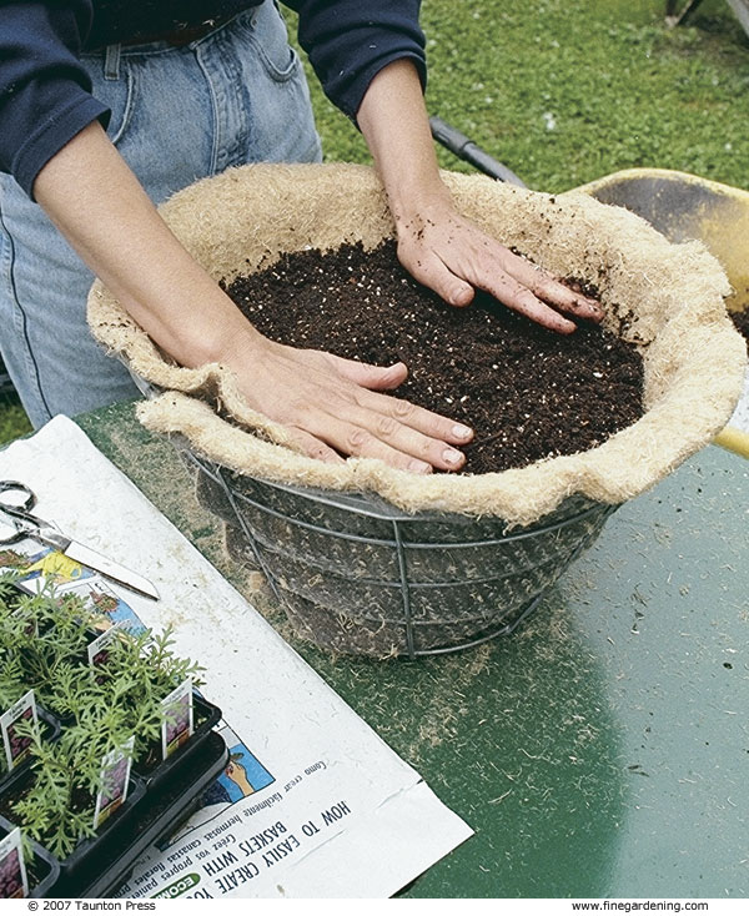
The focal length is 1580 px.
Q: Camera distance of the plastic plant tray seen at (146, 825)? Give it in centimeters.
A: Approx. 103.7 cm.
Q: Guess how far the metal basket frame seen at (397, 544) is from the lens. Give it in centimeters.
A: Approx. 104.7 cm.
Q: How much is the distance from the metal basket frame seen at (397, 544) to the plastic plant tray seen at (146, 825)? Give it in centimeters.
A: Approx. 24.6 cm.
